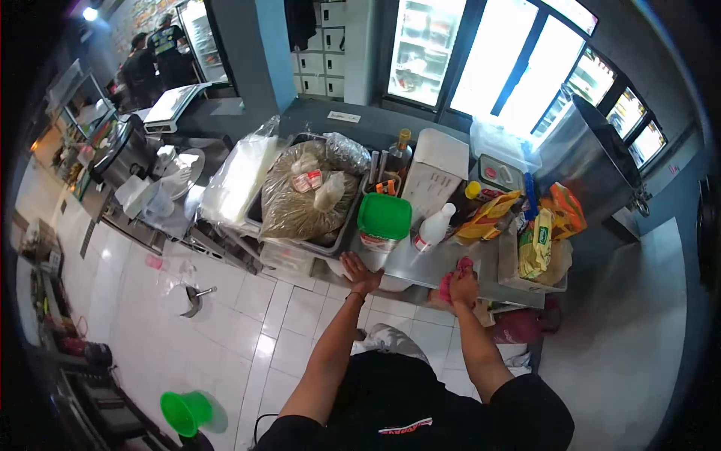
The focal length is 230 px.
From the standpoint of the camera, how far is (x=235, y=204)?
2.223 ft

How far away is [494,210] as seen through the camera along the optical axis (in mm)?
541

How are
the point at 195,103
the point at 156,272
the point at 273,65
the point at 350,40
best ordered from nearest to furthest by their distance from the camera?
the point at 273,65 → the point at 195,103 → the point at 350,40 → the point at 156,272

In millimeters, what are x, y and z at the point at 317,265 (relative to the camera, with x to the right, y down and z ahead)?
(-304, 217, 1479)

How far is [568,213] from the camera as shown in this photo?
20.31 inches

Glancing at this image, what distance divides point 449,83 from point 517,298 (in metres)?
1.754

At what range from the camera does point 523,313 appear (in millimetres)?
1050

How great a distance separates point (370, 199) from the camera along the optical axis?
0.602 meters

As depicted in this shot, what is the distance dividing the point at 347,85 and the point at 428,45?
2.662 feet

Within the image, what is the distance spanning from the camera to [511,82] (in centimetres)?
119.9

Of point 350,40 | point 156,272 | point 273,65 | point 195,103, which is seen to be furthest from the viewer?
point 156,272

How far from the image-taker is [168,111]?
2.402 ft

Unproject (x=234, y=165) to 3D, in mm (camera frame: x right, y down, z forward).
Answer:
(-476, -247, 728)

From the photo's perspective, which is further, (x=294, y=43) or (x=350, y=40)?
(x=294, y=43)

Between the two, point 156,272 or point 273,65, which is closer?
point 273,65

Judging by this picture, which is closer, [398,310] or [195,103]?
[195,103]

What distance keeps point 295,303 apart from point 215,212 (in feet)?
3.155

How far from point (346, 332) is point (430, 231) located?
13.38 inches

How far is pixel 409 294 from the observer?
1.375 meters

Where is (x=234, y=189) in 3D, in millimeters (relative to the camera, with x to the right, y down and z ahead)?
(-444, -149, 694)

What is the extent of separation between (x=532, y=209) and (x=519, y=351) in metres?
1.447

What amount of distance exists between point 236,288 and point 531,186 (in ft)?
6.002

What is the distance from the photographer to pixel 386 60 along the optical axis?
1.517m
